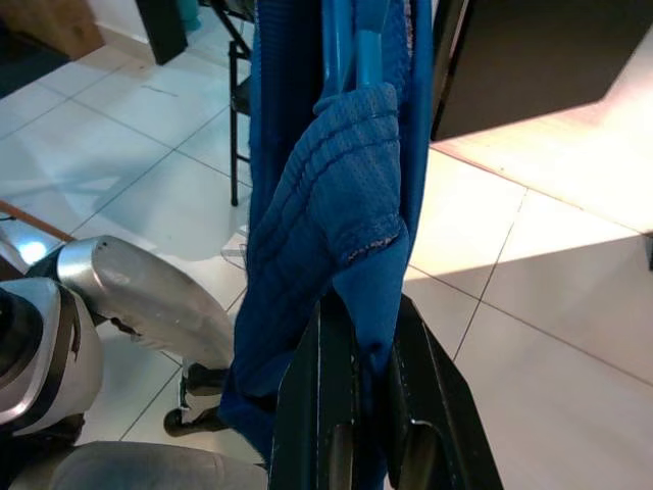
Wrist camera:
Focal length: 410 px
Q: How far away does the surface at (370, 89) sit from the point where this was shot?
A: Approximately 3.5 in.
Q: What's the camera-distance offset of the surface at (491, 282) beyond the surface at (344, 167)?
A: Approximately 37.3 in.
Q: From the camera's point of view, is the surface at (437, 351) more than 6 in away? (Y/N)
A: N.
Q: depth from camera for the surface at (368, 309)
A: Approximately 2.8 in.
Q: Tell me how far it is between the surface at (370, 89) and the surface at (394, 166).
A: Approximately 0.9 in.
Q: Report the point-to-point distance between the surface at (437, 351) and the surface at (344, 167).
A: Approximately 1.5 in.
